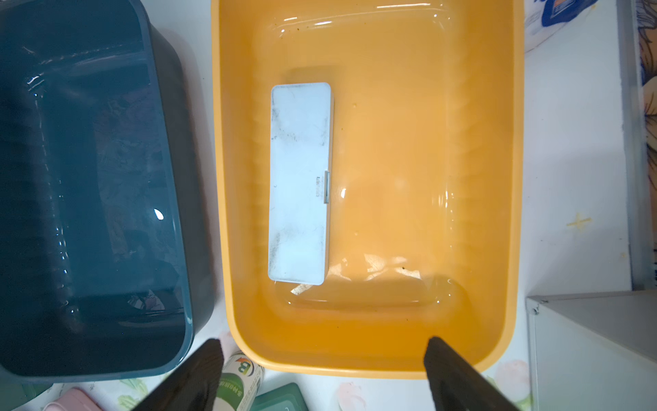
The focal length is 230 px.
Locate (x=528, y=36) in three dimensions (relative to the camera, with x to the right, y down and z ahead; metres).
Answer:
(0.211, -0.170, 0.235)

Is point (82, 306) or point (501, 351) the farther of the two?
point (82, 306)

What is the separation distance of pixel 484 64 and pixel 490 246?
14.9 centimetres

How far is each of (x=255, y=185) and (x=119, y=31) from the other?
0.709ft

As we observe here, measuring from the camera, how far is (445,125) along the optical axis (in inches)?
9.51

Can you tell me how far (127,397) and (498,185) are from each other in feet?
1.677

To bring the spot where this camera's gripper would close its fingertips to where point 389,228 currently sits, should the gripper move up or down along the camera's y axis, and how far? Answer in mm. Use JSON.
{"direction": "up", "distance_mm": 36}

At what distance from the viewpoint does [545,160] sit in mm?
238

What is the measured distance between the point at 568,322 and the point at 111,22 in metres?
0.520

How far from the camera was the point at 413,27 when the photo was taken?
239 mm

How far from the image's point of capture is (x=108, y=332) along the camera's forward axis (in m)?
0.300

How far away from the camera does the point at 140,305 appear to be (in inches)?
11.99

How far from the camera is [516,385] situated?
255 mm

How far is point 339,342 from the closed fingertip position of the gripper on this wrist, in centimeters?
15.7

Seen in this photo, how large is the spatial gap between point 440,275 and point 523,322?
9.7cm

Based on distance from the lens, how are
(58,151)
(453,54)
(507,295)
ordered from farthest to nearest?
(58,151), (453,54), (507,295)

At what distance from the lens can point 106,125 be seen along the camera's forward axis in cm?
29.1

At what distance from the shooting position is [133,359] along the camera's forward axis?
0.807 ft

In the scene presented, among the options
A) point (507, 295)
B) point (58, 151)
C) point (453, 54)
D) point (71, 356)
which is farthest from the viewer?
point (58, 151)

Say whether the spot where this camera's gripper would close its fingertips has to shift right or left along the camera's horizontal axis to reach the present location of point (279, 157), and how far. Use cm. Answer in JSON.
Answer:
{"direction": "left", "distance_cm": 4.6}

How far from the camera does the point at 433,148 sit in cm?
24.5

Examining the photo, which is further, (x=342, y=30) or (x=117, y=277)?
(x=117, y=277)

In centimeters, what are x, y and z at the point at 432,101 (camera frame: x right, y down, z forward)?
(11.5, -11.0, 24.2)

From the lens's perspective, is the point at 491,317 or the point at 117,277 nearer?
the point at 491,317

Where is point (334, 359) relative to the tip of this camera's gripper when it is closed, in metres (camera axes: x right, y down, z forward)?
(0.010, 0.075, 0.119)

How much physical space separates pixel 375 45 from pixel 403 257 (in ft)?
0.711

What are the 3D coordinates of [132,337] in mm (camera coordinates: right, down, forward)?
(-234, 141, 283)
